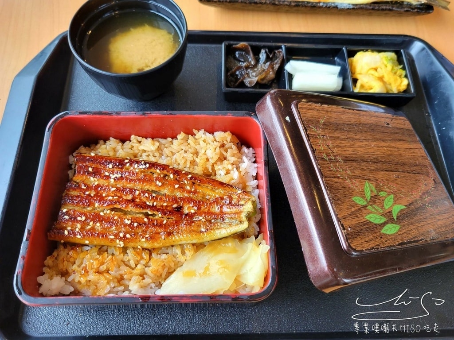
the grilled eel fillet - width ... 5.4cm.
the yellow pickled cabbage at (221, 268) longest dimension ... 6.9cm.
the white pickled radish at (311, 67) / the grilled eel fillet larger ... The grilled eel fillet.
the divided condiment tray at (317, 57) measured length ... 14.7cm.
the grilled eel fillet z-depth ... 25.5cm.
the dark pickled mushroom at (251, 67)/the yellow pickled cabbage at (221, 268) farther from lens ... The dark pickled mushroom.
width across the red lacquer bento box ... 16.1cm.
